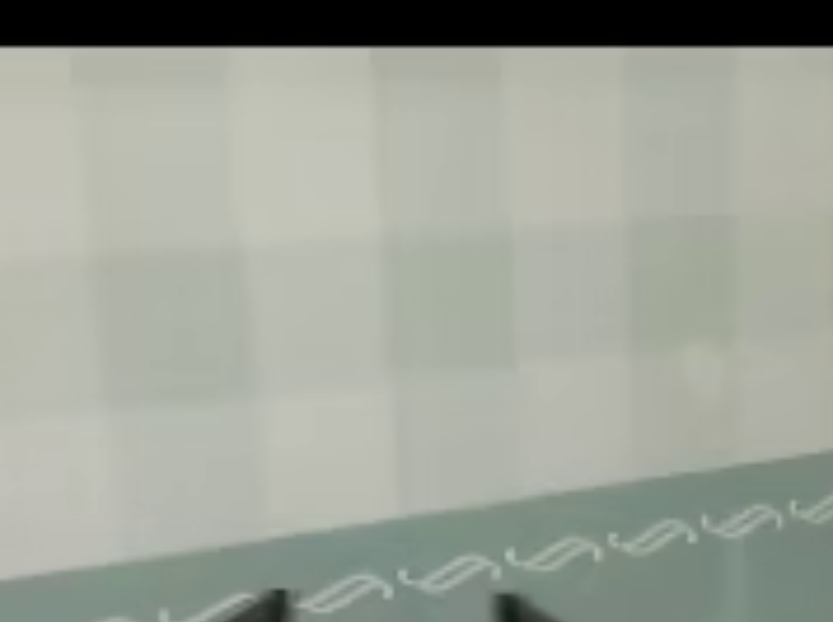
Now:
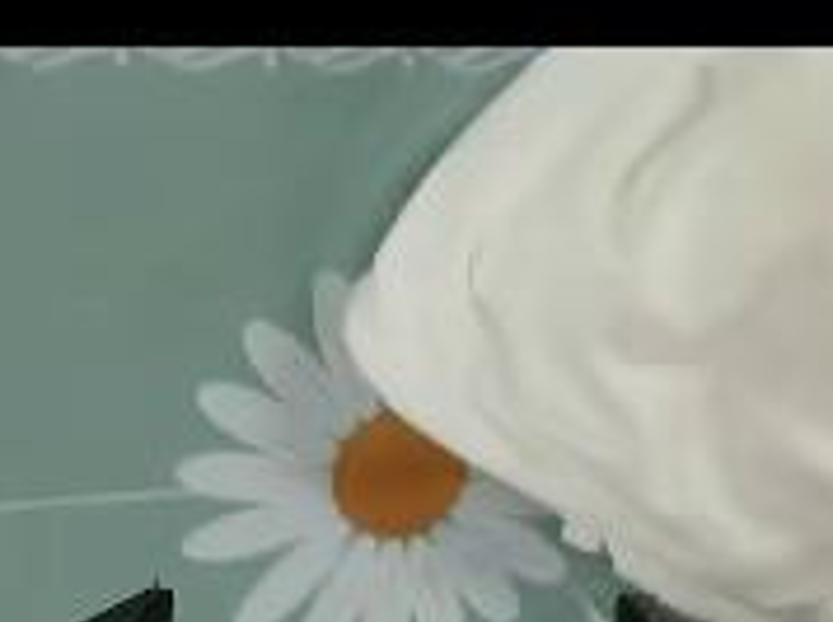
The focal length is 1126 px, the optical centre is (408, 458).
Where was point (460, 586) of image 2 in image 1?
out of view
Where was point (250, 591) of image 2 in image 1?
out of view
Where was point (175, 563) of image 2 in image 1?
out of view
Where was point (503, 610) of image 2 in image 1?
out of view
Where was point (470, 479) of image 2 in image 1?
out of view
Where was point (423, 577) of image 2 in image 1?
out of view
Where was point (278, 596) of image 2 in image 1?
out of view
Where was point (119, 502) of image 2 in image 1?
out of view
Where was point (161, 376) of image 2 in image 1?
out of view
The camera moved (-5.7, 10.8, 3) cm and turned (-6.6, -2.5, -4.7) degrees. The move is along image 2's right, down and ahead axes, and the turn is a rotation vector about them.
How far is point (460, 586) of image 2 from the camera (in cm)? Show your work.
Match in image 1: out of view, so can't triangulate
Estimated depth ~ 32.1 cm
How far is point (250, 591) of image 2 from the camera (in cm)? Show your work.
Match in image 1: out of view, so can't triangulate
Estimated depth ~ 30.1 cm
